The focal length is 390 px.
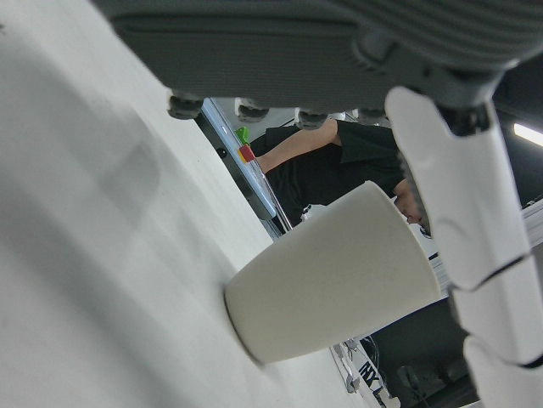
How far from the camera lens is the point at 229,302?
0.215 m

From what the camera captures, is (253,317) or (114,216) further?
(253,317)

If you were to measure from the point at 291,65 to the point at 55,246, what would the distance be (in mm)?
80

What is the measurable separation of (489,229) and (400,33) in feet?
0.146

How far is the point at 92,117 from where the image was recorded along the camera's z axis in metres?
0.179

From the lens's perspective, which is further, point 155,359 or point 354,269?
point 354,269

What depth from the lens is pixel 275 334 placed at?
0.660ft

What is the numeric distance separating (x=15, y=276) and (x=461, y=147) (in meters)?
0.100

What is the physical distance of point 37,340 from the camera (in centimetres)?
8.6

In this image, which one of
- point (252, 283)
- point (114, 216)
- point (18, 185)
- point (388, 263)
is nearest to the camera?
point (18, 185)

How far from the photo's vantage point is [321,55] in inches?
3.15

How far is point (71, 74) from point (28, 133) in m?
0.072

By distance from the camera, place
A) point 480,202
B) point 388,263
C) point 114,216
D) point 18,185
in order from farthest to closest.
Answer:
point 388,263
point 114,216
point 18,185
point 480,202

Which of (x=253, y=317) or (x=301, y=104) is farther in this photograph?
(x=253, y=317)

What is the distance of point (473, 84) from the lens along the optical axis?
0.069 m

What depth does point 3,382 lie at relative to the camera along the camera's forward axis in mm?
74

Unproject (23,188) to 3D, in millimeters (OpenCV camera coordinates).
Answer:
(-69, -4, 108)

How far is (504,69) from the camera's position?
0.067 meters

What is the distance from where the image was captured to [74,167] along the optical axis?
0.140 metres

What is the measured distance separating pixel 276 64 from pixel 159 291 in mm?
102

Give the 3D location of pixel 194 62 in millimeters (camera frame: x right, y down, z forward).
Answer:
(-17, -30, 85)

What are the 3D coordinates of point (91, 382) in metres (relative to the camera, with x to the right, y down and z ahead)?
(-0.044, 0.043, 0.094)
